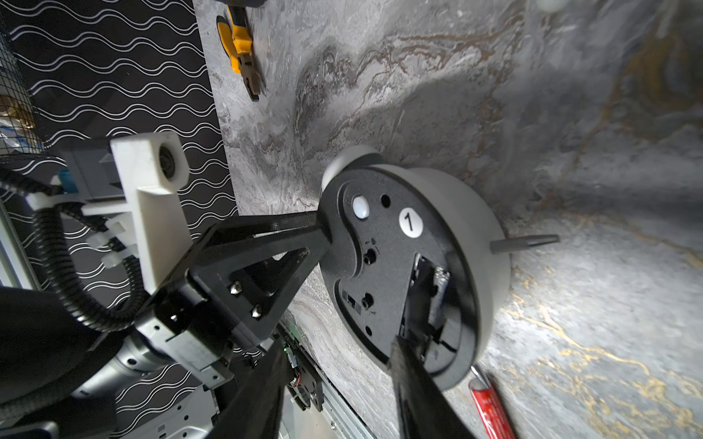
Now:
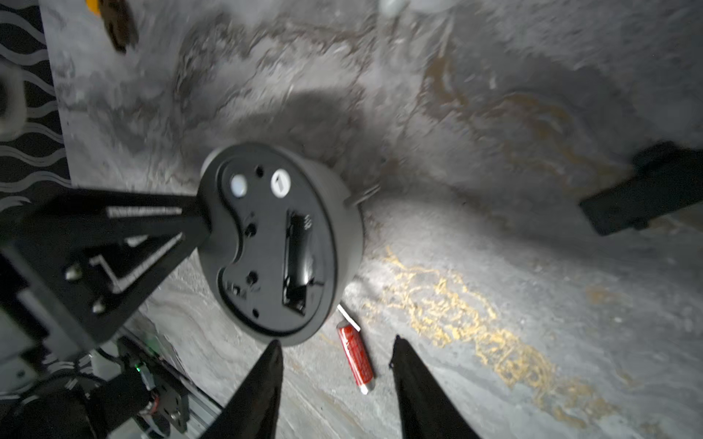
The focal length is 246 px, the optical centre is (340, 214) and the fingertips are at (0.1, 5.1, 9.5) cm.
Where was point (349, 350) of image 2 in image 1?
[487, 419]
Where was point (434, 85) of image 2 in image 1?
[642, 86]
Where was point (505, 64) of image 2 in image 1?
out of view
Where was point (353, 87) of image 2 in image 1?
[486, 104]
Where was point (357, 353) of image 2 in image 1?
[498, 425]
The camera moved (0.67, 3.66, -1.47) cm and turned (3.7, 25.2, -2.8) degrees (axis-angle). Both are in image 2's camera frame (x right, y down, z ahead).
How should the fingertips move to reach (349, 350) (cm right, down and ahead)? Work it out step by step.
In image 1: (487, 419)
Lens distortion: small
Without the rotation = (487, 419) rotated by (-3.7, -25.2, 2.8) degrees = (359, 420)
Parallax in y = 420 - 350 = 70 px
Pixels from centre = 420 - 214 = 206 px
Depth = (focal length × move down - pixels from centre × move ahead) / parallax = (246 × 3.66 - 206 × (-1.47)) / 70 = (900.36 - (-302.82)) / 70 = 1203.18 / 70 = 17.2 cm
Right of the camera ≈ 0.6 cm
Down from the camera ≈ 8.9 cm
From the fingertips = (right, down, depth) - fingertips = (0.6, 8.9, 17.2) - (0.1, 5.1, 9.5) = (0.5, 3.8, 7.7) cm
Between the fingers? no
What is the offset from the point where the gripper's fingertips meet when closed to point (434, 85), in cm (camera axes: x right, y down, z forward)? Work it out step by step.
In image 1: (642, 86)
Lens distortion: small
Without the rotation = (642, 86) rotated by (-3.7, -25.2, 2.8) degrees = (458, 148)
Parallax in y = 148 - 85 = 63 px
Pixels from centre = 148 - 214 = -66 px
Depth = (focal length × move down - pixels from centre × move ahead) / parallax = (246 × 3.66 - (-66) × (-1.47)) / 63 = (900.36 - 97.02) / 63 = 803.34 / 63 = 12.8 cm
Right of the camera ≈ 4.8 cm
Down from the camera ≈ -6.2 cm
From the fingertips = (right, down, depth) - fingertips = (4.8, -6.2, 12.8) - (0.1, 5.1, 9.5) = (4.7, -11.3, 3.3) cm
Between the fingers? no
